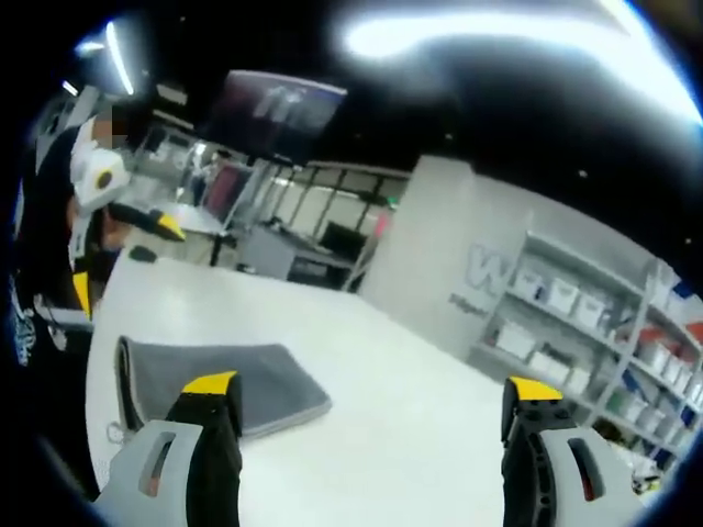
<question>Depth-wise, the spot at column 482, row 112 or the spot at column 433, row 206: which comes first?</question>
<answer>the spot at column 482, row 112</answer>
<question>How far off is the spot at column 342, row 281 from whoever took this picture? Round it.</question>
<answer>304 cm</answer>
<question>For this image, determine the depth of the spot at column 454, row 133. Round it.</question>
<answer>224 cm</answer>
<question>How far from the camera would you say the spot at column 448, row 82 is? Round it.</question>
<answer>162 cm</answer>
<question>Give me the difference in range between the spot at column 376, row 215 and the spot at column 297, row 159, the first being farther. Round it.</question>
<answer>323 cm</answer>
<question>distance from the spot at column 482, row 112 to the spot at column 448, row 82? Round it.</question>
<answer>50 cm</answer>
